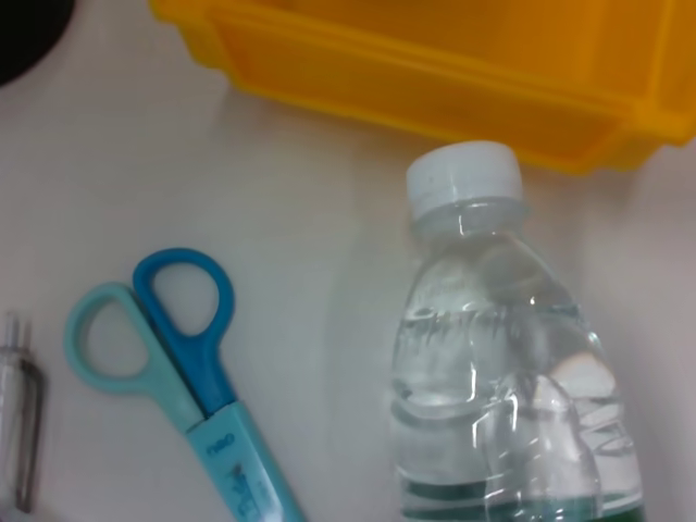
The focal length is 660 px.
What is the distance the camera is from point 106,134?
21.7 centimetres

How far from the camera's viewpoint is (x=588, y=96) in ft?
0.509

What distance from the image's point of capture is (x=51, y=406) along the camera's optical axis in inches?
7.59

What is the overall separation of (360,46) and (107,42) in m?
0.111

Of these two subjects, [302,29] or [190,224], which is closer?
[302,29]

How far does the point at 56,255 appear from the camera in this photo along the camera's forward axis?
0.205m

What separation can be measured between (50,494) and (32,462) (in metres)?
0.010

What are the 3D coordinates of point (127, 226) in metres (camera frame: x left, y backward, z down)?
(0.071, -0.208, -0.011)

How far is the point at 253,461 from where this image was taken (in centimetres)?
18.4

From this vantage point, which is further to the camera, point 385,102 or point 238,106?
point 238,106

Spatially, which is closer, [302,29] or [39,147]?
[302,29]

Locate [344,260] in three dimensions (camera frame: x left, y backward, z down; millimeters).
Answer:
(3, -203, -1)

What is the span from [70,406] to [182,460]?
0.121ft

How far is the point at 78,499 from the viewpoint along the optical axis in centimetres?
18.6

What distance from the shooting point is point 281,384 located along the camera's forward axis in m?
0.194

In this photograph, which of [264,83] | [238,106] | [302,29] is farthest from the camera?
[238,106]

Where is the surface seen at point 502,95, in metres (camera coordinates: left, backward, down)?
(-0.036, -0.161, -0.041)

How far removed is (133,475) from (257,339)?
5.1 cm

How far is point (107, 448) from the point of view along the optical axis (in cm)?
19.0

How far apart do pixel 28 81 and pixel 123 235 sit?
0.066 m

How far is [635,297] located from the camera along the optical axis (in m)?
0.199

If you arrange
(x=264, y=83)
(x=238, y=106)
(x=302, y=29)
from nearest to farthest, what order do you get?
(x=302, y=29), (x=264, y=83), (x=238, y=106)

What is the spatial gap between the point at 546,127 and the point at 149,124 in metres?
0.126
